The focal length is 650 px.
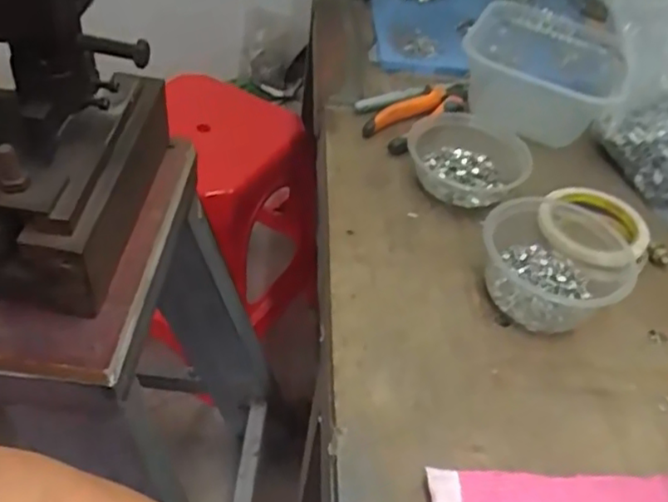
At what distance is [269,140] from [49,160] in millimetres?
594

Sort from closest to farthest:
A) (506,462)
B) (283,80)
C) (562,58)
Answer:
1. (506,462)
2. (562,58)
3. (283,80)

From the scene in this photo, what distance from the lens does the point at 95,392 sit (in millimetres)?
502

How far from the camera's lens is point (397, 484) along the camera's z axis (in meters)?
0.411

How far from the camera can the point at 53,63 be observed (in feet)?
1.583

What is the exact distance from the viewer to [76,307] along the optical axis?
0.513 meters

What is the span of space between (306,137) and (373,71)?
0.346 meters

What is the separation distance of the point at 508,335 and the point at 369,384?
0.124m

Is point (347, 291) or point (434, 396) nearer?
point (434, 396)

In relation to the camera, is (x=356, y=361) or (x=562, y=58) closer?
(x=356, y=361)

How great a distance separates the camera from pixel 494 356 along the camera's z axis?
49.1cm

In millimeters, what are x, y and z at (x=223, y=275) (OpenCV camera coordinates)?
(-143, 32, 836)

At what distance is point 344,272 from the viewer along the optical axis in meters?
0.529

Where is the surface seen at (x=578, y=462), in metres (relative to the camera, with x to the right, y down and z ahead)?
(0.166, 0.143, 0.438)

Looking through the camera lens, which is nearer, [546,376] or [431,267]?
[546,376]

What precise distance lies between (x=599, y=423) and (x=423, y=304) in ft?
0.505

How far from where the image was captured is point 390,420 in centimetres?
44.6

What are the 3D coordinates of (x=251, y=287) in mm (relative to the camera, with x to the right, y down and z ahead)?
(-199, 89, 1559)

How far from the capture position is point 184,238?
0.699 metres

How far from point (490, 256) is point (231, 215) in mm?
573

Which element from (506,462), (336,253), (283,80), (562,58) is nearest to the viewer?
(506,462)

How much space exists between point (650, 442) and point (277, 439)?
0.711 m

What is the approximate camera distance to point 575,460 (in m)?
0.438
